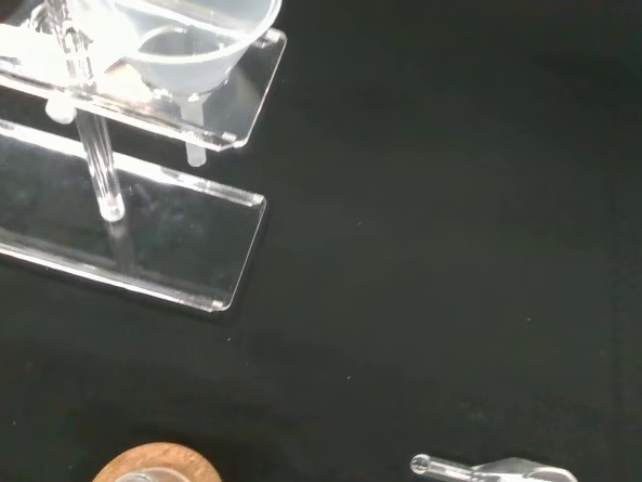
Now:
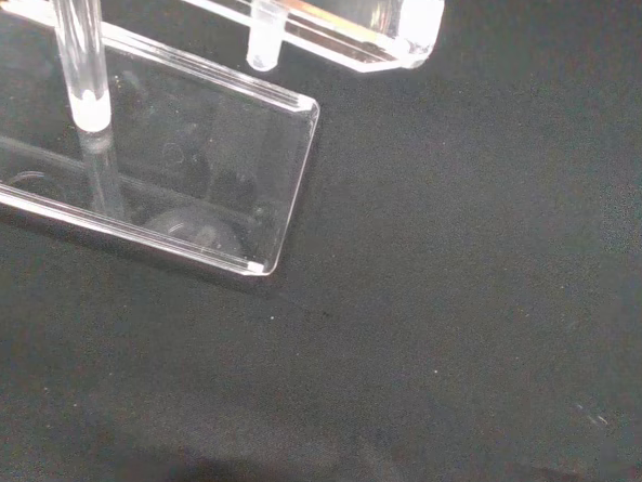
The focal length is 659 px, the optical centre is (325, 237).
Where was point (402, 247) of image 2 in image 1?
[325, 291]
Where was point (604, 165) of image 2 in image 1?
[483, 232]
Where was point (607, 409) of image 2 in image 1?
[484, 405]
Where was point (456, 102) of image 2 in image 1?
[368, 193]
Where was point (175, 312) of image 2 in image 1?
[161, 335]
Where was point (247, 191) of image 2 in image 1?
[214, 256]
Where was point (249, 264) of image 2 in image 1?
[213, 304]
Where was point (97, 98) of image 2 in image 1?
[113, 197]
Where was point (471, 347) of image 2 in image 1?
[375, 359]
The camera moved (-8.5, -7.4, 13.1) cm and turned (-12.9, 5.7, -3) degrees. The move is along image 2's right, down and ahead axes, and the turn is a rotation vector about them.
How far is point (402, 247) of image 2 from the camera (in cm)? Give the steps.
Match in image 1: (325, 291)
Lens distortion: small
With the camera's turn undone = (325, 291) rotated by (12.9, -5.7, 3) degrees = (260, 140)
Disparity in x = 260 − 402 = -142 px
Pixels from centre = 260 − 325 = -65 px
Depth = (focal length × move right − pixels from centre × move ahead) ÷ disparity = (659 × (-8.5) − (-65) × 13.1) ÷ (-142) = (-5601.5 − (-851.5)) ÷ (-142) = -4750 ÷ (-142) = 33.5 cm
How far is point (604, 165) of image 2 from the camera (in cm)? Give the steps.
Match in image 1: (483, 232)
Lens distortion: small
With the camera's turn undone = (483, 232) rotated by (12.9, -5.7, 3) degrees = (422, 89)
Disparity in x = 422 − 604 = -182 px
Pixels from centre = 422 − 325 = 97 px
Depth = (focal length × move right − pixels from centre × move ahead) ÷ disparity = (659 × (-8.5) − 97 × 13.1) ÷ (-182) = (-5601.5 − 1270.7) ÷ (-182) = -6872.2 ÷ (-182) = 37.8 cm
